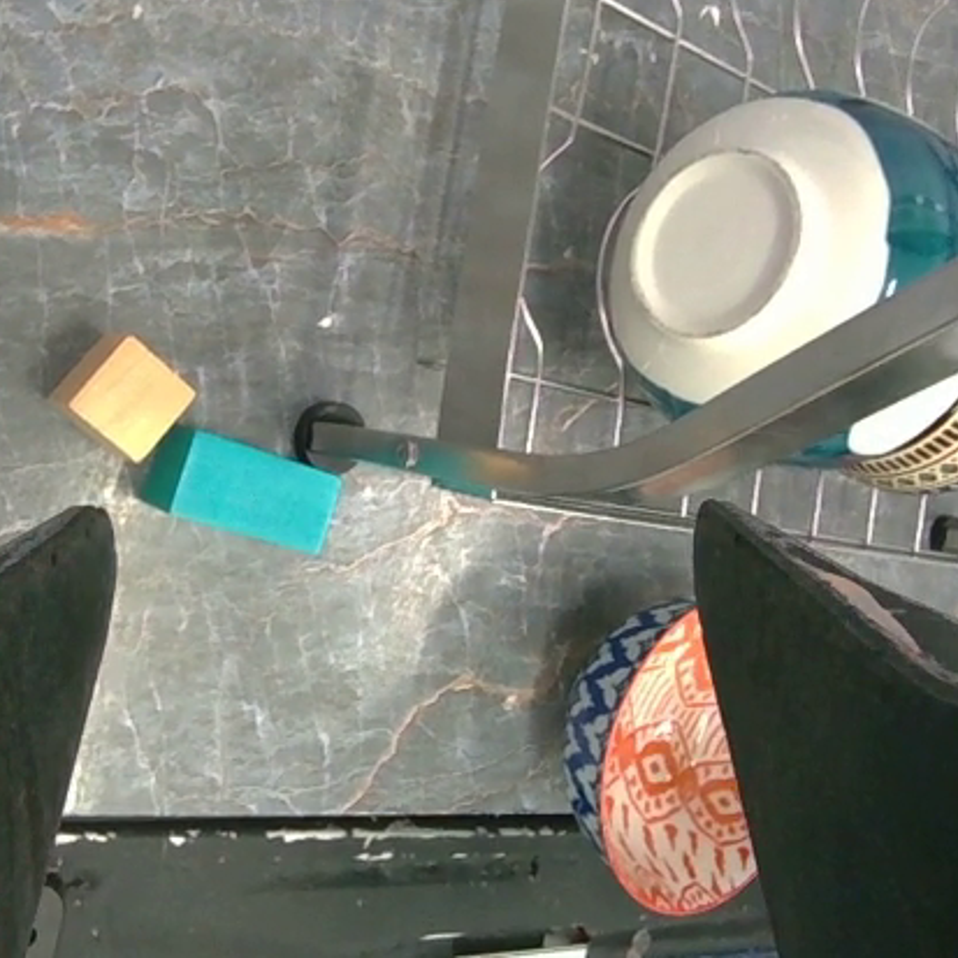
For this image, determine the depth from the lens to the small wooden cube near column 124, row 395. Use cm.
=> The small wooden cube near column 124, row 395 sits about 26.4 centimeters away.
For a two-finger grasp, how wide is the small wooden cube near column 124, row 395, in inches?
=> About 1.2 inches, judging by the image.
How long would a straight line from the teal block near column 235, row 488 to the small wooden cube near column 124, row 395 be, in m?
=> I get 0.042 meters.
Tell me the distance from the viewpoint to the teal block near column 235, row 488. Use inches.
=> Somewhere near 11.2 inches.
